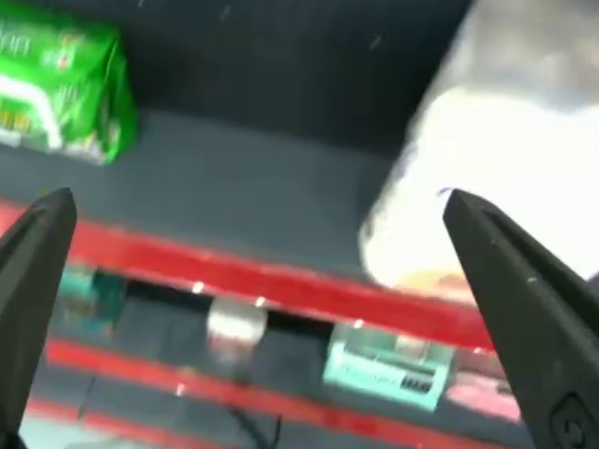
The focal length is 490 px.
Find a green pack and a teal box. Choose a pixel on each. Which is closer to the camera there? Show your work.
Green pack: at (12, 68), depth: about 35.0 cm
Teal box: at (382, 364), depth: about 70.9 cm
Comparison: 35.0 < 70.9
Closer: green pack
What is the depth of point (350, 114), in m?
0.485
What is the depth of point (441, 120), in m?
0.274
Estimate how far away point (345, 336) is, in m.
0.708
